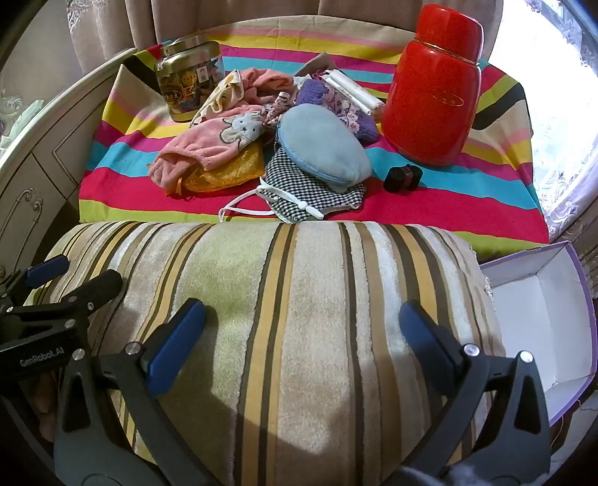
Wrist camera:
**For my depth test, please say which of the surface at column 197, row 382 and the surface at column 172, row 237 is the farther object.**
the surface at column 172, row 237

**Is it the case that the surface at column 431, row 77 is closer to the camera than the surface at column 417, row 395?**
no

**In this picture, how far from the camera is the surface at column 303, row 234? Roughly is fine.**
148 mm

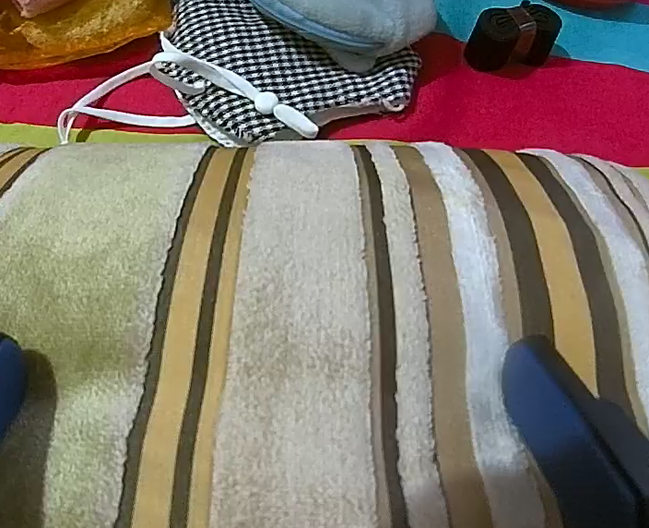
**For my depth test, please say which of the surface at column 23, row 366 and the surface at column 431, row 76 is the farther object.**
the surface at column 431, row 76

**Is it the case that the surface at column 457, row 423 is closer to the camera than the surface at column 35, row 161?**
yes

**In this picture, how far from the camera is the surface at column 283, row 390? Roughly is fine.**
109 mm

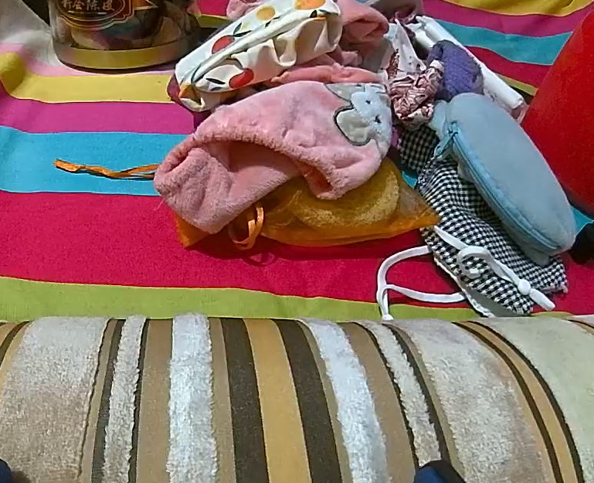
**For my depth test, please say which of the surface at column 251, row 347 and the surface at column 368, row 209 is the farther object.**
the surface at column 368, row 209

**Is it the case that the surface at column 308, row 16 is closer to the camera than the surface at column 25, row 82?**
yes

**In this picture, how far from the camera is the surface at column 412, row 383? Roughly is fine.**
132 mm

